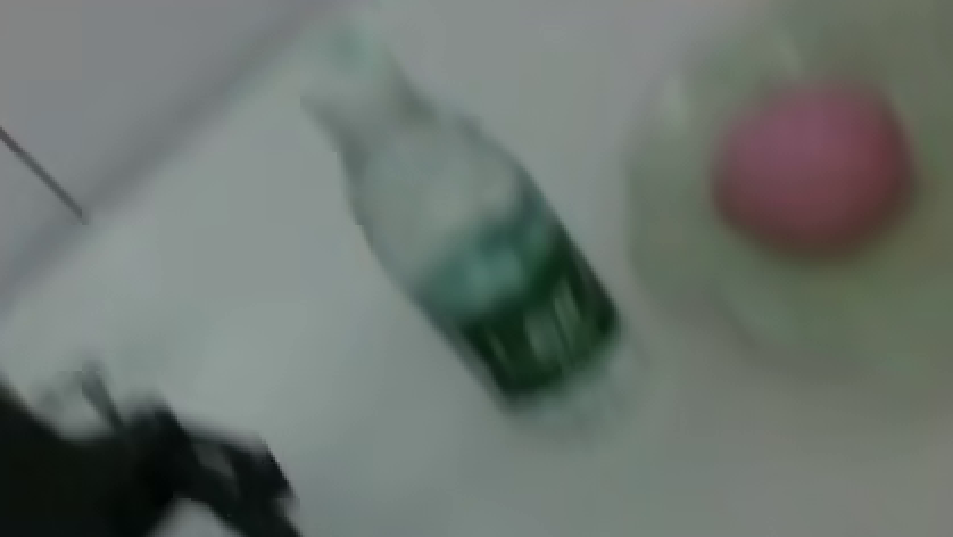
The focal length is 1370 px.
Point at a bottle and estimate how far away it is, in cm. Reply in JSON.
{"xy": [456, 219], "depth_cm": 44.7}
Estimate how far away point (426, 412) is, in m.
0.580
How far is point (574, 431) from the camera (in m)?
0.515
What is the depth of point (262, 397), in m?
0.656
